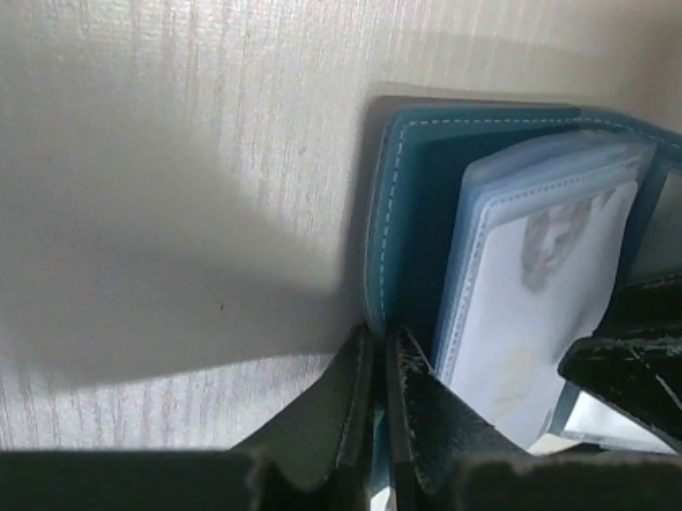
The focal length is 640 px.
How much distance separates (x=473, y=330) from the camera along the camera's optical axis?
139 mm

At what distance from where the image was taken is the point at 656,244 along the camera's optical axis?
0.524 ft

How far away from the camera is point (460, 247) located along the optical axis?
128 millimetres

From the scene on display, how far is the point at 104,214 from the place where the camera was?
107 mm

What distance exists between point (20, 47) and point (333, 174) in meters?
0.056

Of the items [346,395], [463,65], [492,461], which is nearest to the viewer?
[492,461]

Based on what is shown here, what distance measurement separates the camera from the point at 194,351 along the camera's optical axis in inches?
5.01

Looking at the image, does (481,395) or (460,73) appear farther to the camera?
(481,395)

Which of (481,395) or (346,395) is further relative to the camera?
(481,395)

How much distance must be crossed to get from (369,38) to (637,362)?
0.304 ft

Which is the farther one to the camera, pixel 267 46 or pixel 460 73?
pixel 460 73

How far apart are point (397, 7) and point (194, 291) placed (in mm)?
64

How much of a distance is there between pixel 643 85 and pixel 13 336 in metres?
0.152

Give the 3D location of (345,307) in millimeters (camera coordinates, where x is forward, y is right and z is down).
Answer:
(141, 1, 12)

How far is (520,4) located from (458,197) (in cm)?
4.1

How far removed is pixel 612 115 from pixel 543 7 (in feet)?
0.118

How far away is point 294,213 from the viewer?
12.4 cm

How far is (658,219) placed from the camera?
15.7 cm

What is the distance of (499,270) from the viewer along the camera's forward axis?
13.3cm

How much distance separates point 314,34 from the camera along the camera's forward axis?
0.361ft

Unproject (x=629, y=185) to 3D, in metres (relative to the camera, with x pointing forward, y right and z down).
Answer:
(0.148, 0.069, -0.017)

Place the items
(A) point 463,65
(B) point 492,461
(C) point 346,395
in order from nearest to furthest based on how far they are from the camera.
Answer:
(B) point 492,461, (C) point 346,395, (A) point 463,65

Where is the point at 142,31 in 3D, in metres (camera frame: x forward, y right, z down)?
(0.097, -0.029, -0.033)
